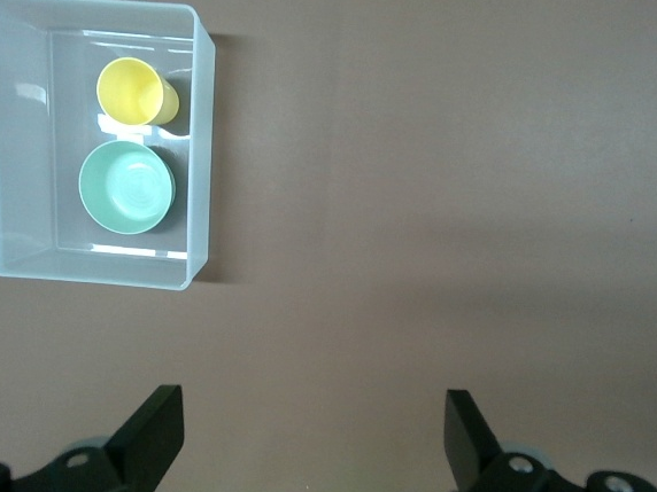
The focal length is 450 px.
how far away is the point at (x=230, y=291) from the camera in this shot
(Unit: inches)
24.9 inches

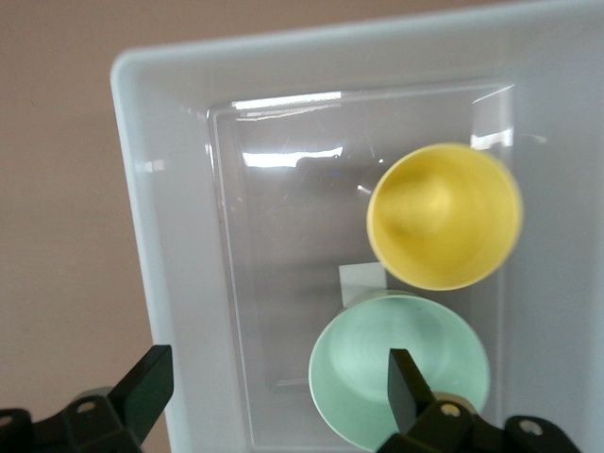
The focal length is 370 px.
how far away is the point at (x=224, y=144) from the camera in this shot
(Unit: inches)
10.8 inches

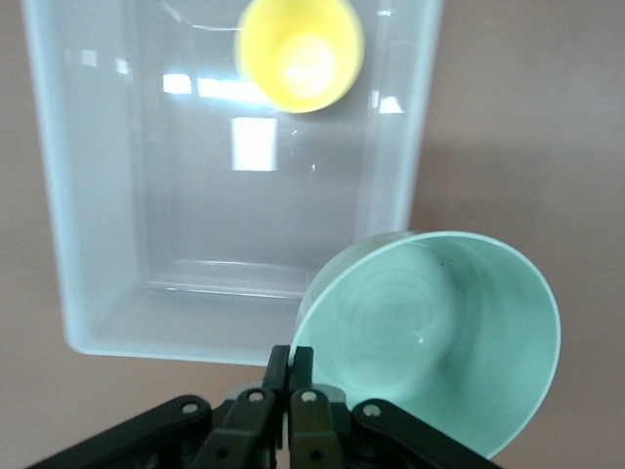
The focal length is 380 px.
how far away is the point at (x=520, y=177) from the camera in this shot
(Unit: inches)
13.6 inches

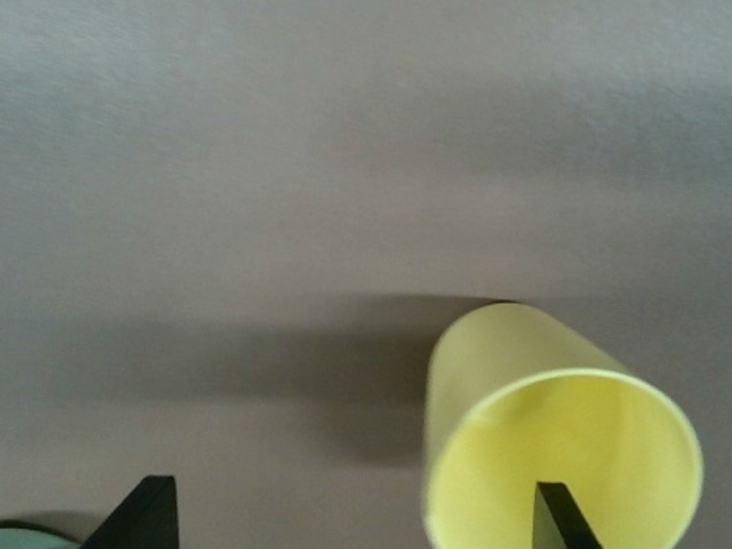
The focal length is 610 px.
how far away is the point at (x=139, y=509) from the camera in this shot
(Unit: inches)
5.2 inches

